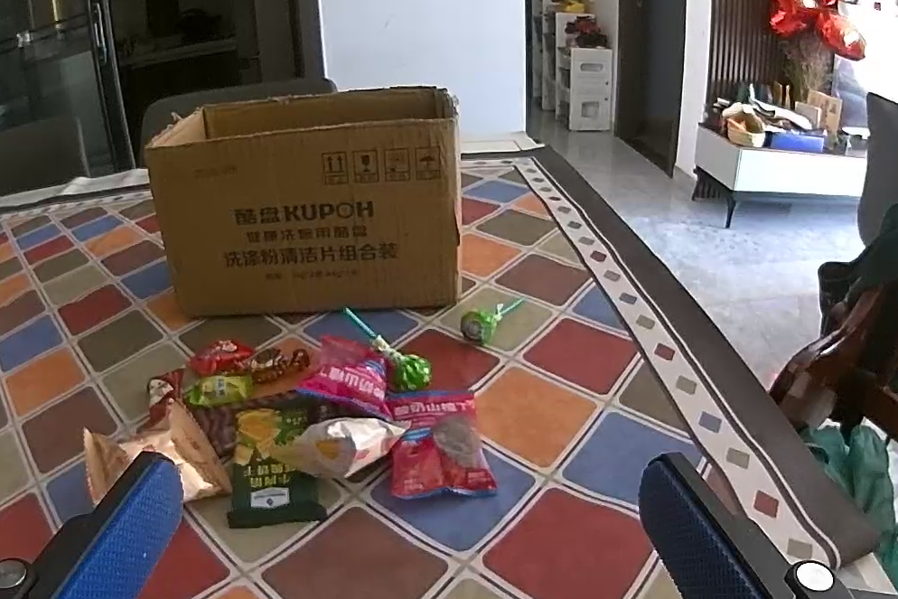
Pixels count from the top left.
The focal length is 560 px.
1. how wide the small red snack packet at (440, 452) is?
Somewhere near 4.7 cm.
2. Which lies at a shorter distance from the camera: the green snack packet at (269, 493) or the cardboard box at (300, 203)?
I'd say the green snack packet.
